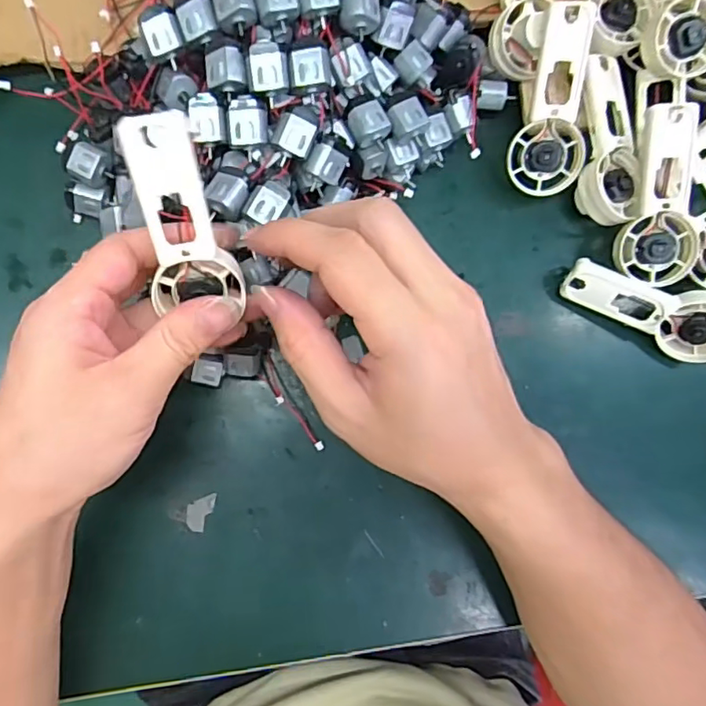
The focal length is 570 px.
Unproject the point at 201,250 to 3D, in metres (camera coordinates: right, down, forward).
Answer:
(-0.062, -0.041, 0.228)

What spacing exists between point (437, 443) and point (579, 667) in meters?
0.15

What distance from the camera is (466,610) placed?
0.32m

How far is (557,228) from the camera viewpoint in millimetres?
351

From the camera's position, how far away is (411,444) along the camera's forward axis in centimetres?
21.8

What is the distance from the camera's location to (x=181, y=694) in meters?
0.43

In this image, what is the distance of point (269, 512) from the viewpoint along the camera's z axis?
1.058ft

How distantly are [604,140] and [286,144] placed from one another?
17.8 centimetres

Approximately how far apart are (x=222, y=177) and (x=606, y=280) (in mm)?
215

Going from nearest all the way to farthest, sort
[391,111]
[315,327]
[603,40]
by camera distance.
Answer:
1. [315,327]
2. [391,111]
3. [603,40]

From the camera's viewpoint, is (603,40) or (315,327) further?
(603,40)

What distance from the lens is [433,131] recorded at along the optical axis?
31.9 cm

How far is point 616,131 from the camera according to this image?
0.34m

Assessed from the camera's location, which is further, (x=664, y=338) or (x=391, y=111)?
(x=664, y=338)

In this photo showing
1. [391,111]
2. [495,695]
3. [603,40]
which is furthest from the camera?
[495,695]

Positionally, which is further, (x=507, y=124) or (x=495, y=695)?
(x=495, y=695)

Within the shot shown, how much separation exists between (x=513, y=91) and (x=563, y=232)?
8.8 centimetres

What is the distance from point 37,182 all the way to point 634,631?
38.1 centimetres

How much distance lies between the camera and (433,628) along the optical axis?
32.3 cm

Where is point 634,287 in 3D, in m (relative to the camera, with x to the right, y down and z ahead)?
(0.153, -0.036, 0.330)

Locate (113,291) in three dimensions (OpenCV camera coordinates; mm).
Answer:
(-99, -25, 227)

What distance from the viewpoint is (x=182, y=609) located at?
1.029 feet

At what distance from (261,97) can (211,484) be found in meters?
0.21
